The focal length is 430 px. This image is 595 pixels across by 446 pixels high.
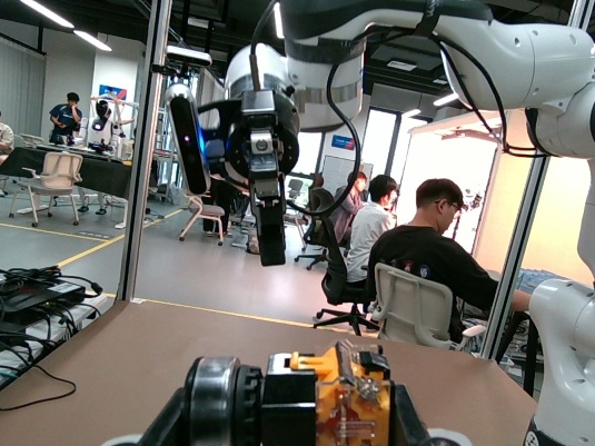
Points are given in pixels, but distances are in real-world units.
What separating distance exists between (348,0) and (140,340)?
3.100 feet

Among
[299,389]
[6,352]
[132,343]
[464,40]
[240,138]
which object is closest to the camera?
[299,389]

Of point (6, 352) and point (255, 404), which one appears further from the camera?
point (6, 352)

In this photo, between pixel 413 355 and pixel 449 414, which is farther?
pixel 413 355

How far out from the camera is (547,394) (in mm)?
709

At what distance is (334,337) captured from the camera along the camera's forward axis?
135.7cm

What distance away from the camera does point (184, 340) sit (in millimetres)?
1147

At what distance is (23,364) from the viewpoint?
913mm

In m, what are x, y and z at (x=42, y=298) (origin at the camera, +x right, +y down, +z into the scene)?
(-0.658, 0.197, 1.136)

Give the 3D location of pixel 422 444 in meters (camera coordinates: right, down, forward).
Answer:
(0.033, 0.059, 0.110)

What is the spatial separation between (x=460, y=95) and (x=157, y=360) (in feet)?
2.820

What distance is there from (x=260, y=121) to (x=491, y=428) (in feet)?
3.014

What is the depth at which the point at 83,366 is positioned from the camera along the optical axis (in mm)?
936

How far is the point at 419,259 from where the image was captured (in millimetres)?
2051

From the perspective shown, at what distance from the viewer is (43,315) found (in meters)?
1.100

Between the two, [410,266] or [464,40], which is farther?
[410,266]

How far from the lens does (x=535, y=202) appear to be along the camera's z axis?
139.0 cm

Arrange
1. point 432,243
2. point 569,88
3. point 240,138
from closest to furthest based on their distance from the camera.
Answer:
point 240,138, point 569,88, point 432,243

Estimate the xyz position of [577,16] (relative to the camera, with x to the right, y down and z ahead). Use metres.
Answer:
(0.861, -0.636, 1.296)

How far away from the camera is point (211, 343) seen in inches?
45.64

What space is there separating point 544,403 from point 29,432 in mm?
874

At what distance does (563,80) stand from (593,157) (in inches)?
4.69

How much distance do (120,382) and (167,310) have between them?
0.436 meters
